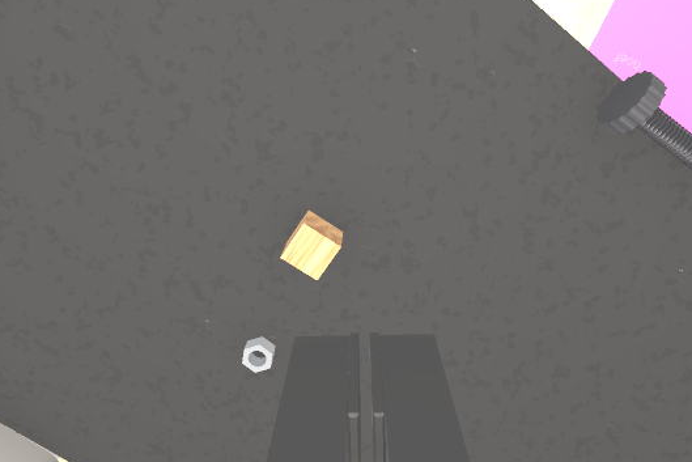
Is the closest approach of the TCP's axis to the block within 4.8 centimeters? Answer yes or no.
yes
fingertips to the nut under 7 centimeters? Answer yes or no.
no
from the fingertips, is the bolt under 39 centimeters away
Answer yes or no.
yes
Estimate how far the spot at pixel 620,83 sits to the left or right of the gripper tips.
12.2 centimeters to the right
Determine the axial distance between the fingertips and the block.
roughly 11.3 centimeters
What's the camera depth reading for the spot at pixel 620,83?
roughly 22.0 centimeters
